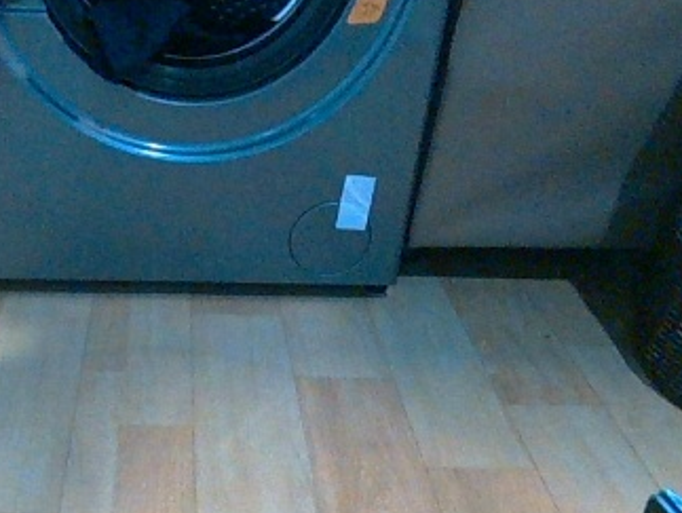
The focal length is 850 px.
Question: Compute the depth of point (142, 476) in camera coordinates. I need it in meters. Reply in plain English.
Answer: The depth of point (142, 476) is 0.881 m.

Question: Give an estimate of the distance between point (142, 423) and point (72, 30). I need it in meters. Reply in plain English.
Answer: The distance of point (142, 423) from point (72, 30) is about 0.473 m.

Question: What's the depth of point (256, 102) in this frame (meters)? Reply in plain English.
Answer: The camera depth at point (256, 102) is 1.067 m.

